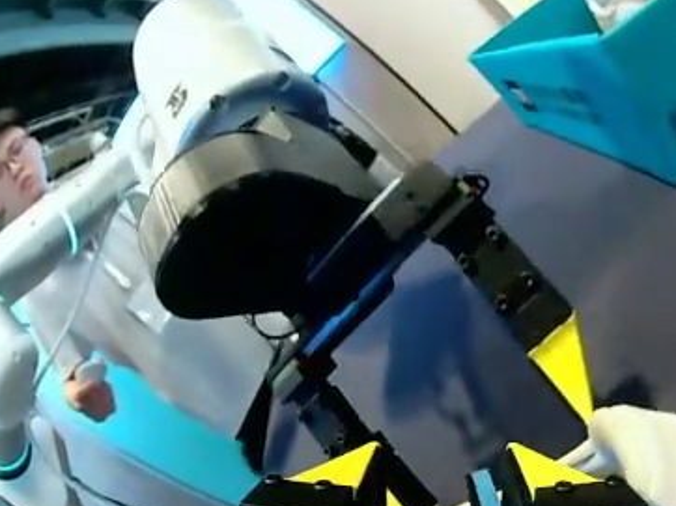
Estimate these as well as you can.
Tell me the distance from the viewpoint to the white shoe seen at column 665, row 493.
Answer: About 55 millimeters.
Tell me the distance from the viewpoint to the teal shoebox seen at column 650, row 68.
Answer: About 185 millimeters.
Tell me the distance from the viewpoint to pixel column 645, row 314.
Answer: About 194 millimeters.
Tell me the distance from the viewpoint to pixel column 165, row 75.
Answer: About 198 millimeters.
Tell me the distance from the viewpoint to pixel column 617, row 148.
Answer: About 290 millimeters.
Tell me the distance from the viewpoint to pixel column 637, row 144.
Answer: About 244 millimeters.
